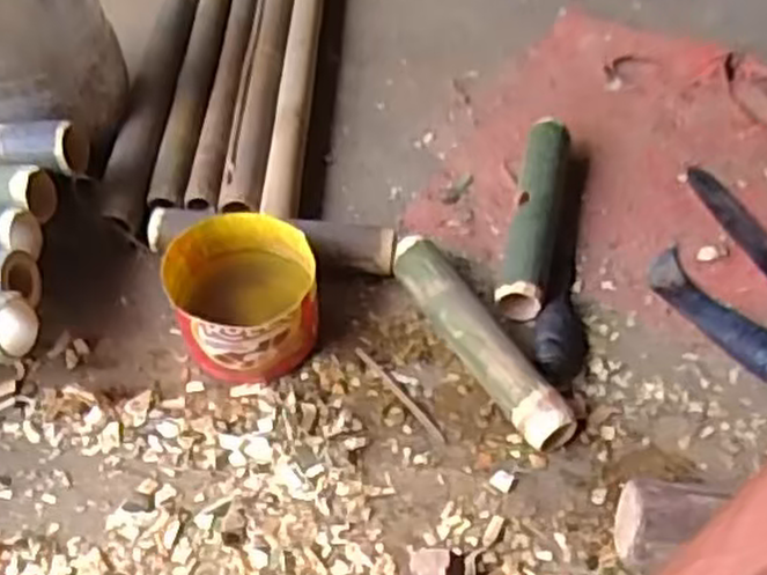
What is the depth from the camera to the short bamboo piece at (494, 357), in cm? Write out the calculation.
Edge pixels: (397, 239), (564, 445)
Physical size across the view ~ 26.6 cm
Size in pixels = sqrt((564 - 397)**2 + (445 - 239)**2) = 265 px
Focal length ~ 880 px
Distance from the camera = focal length * physical size / size in pixels = 880 * 26.6 / 265 = 88.3 cm
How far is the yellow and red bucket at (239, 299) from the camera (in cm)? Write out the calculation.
Edge pixels: (238, 211), (238, 385)
Physical size across the view ~ 17.9 cm
Size in pixels = 385 - 211 = 174 px
Distance from the camera = focal length * physical size / size in pixels = 880 * 17.9 / 174 = 90.5 cm
